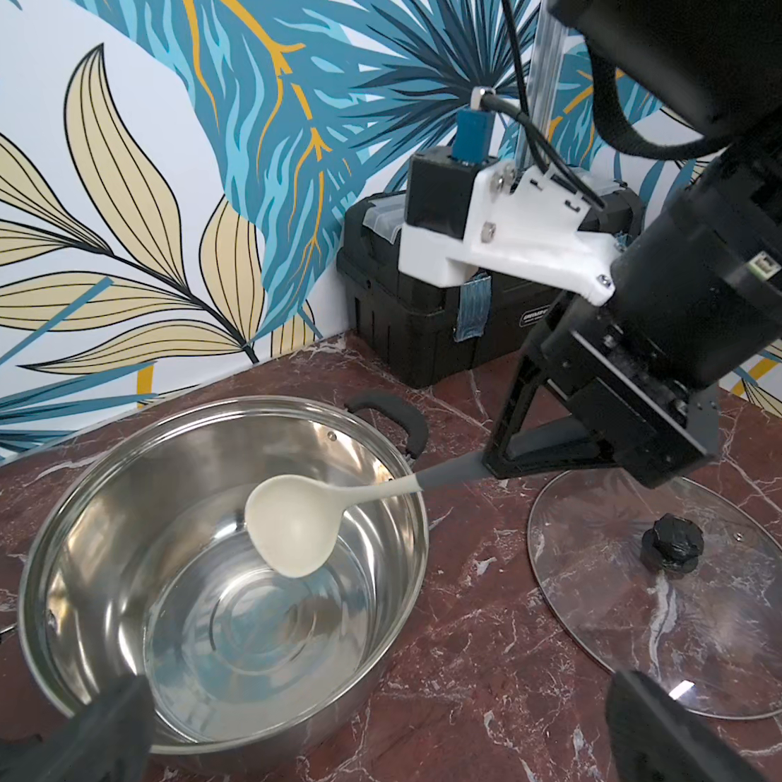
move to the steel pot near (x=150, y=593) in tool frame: Left 19.1 cm; down 21.2 cm; forward 23.3 cm
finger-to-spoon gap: 28.9 cm
